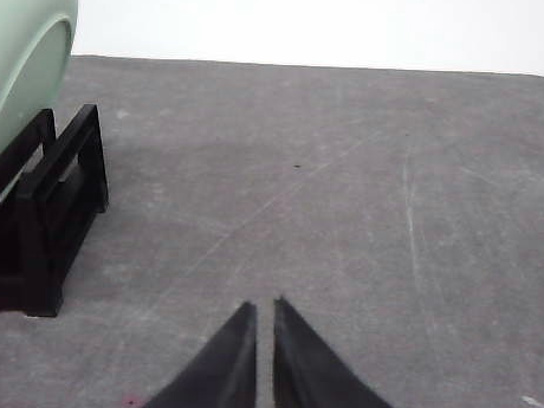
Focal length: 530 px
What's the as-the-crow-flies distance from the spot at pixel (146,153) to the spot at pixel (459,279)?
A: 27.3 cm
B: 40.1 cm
A
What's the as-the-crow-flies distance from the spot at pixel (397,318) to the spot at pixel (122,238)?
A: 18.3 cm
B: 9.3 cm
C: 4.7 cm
A
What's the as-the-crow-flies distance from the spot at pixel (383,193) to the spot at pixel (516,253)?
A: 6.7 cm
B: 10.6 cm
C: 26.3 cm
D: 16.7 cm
B
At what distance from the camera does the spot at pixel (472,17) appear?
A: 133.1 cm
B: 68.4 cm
B
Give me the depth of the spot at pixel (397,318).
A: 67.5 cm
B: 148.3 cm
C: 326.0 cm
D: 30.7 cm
D
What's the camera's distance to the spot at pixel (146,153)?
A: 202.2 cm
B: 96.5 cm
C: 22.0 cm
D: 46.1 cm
D
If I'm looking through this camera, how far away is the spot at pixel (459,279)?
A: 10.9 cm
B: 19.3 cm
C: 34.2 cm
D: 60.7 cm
C
